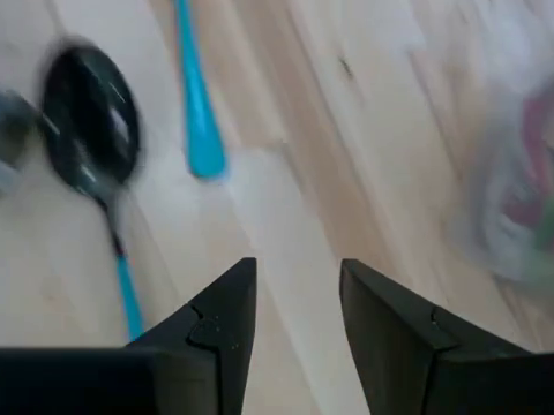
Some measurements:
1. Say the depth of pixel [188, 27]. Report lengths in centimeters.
19.4 centimeters
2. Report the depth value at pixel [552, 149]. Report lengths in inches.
8.4 inches
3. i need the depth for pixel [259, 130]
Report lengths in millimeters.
208 millimeters
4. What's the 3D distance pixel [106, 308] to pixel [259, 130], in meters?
0.118 meters
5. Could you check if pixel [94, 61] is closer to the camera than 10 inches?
yes
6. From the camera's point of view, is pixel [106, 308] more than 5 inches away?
yes
